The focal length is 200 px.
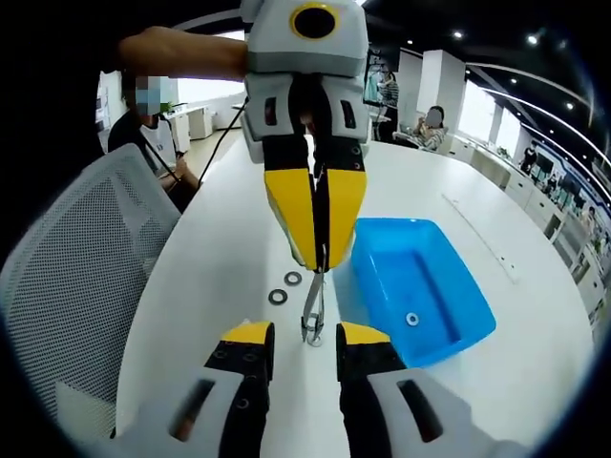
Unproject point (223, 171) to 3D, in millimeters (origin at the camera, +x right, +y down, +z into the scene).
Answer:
(-196, -146, 434)

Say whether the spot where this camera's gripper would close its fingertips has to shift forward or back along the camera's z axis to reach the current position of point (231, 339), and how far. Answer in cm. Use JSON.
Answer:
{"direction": "back", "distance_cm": 4.1}

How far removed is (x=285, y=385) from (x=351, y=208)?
14.7cm

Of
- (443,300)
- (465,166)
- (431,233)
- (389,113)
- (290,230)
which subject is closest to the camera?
(290,230)

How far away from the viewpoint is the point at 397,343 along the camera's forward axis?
0.121 meters

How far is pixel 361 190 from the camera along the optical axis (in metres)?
0.094

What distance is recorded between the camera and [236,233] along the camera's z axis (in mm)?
269

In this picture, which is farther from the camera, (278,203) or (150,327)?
(150,327)

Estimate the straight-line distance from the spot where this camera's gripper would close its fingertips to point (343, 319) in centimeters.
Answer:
7.0

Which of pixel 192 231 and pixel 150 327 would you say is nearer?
pixel 150 327

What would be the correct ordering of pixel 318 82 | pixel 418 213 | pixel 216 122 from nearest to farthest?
pixel 318 82
pixel 418 213
pixel 216 122

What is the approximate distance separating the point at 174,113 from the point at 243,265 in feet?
13.768

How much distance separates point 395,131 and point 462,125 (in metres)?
3.016

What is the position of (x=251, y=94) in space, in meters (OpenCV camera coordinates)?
(-0.034, -0.085, 0.100)

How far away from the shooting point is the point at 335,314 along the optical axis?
18.8cm

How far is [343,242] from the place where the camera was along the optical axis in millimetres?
90

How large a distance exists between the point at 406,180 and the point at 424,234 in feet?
0.912

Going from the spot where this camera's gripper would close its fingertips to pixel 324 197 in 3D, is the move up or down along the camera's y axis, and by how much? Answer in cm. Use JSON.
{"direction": "up", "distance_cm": 7.9}

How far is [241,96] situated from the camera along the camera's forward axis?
337.8 cm

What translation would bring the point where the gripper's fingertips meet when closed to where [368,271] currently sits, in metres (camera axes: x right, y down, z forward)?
(0.056, -0.025, 0.060)

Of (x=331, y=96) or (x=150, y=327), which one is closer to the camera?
(x=331, y=96)

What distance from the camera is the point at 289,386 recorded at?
0.130m

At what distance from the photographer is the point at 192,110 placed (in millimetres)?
2810

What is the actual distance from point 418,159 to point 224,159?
670 mm

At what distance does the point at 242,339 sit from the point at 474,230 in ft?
1.510

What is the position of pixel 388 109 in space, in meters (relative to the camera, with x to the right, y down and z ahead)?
(0.958, -1.461, 1.914)

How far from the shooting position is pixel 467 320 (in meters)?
0.150
